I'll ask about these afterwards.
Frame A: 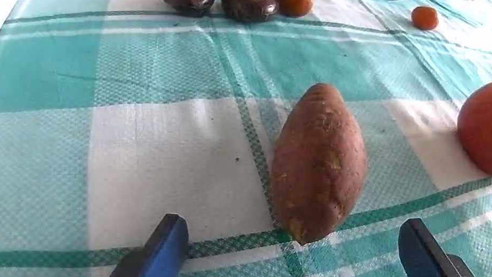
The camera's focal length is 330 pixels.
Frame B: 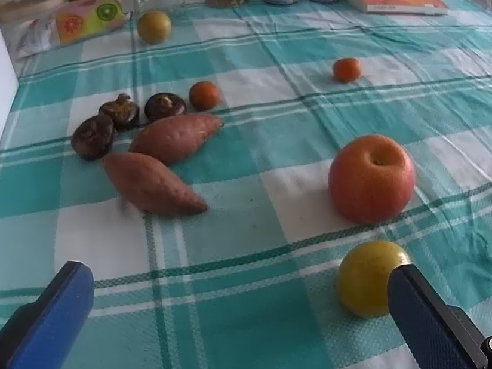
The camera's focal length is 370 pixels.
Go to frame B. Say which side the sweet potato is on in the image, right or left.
left
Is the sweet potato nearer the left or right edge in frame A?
right
